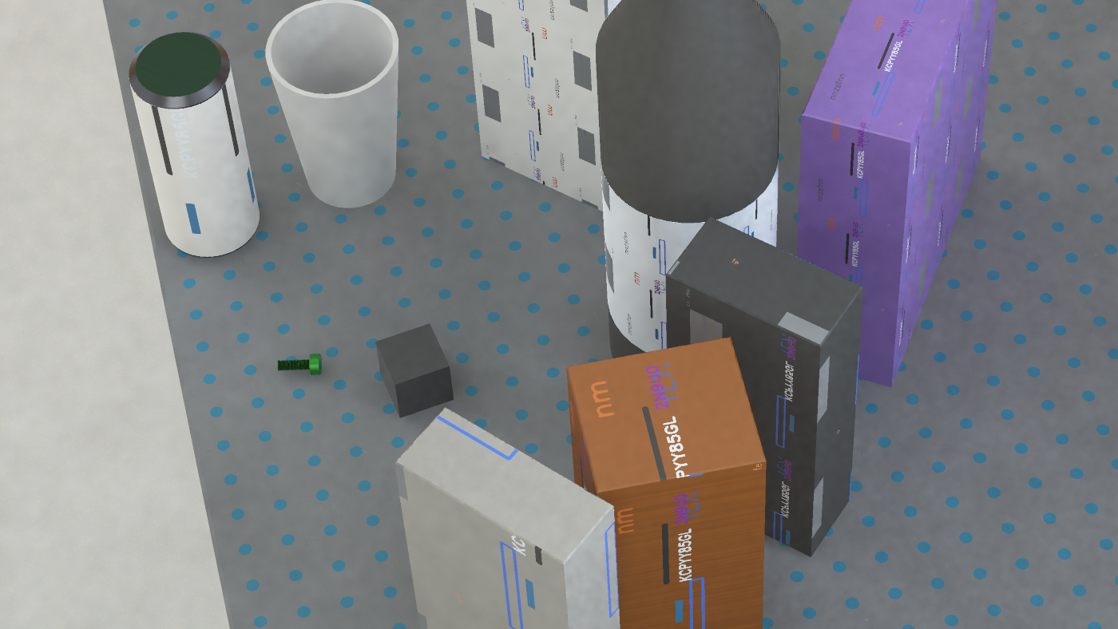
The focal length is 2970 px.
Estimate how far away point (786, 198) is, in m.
1.648
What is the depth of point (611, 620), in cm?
137.8
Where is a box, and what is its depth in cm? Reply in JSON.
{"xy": [779, 365], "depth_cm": 139.2}
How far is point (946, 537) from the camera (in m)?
1.510
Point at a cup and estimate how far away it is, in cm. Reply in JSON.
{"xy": [345, 123], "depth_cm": 158.8}
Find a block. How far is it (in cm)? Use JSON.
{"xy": [414, 370], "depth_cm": 155.0}
